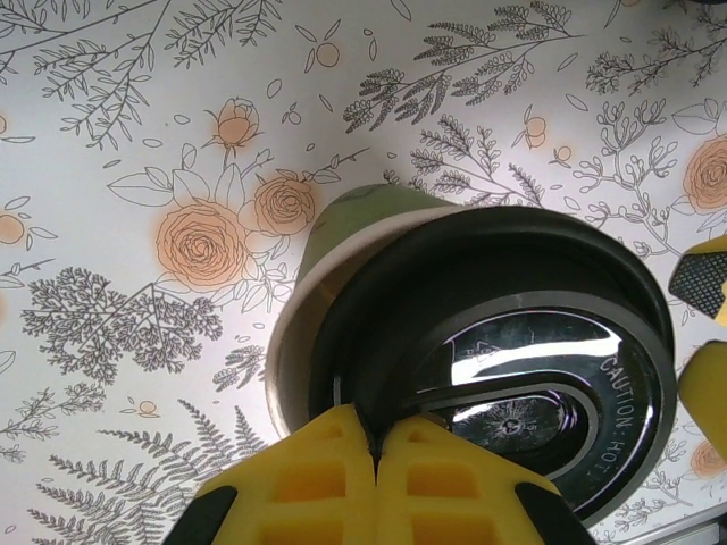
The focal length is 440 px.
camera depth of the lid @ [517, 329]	8.6 cm
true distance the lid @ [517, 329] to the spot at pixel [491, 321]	0.7 cm
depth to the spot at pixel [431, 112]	19.5 cm
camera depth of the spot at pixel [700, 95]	21.1 cm
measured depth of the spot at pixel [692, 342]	26.5 cm
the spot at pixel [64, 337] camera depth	20.4 cm
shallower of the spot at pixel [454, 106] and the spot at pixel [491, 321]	The spot at pixel [491, 321]
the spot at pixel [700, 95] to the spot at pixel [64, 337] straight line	32.3 cm
